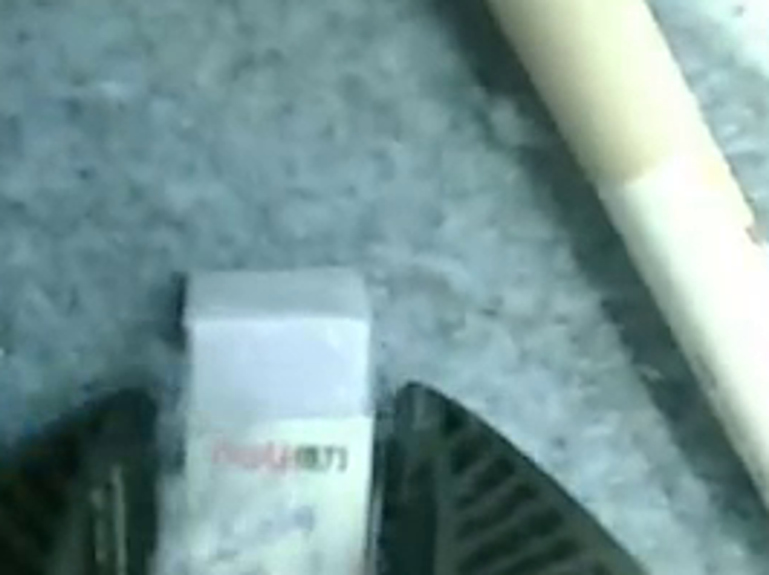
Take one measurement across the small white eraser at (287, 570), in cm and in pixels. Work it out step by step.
Actual size ≈ 1.7 cm
Endpoints: (177, 568), (365, 573)
Size in the image = √((365 − 177)² + (573 − 568)²) = 188 px
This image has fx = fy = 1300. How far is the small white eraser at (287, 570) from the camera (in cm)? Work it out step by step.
Distance = focal length × actual size ÷ size in the image = 1300 × 1.7 ÷ 188 = 11.8 cm
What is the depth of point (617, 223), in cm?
11.6
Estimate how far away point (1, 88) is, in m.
0.12
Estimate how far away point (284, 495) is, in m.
0.11
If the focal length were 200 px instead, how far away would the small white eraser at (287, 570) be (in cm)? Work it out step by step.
Distance = focal length × actual size ÷ size in the image = 200 × 1.7 ÷ 188 = 1.8 cm
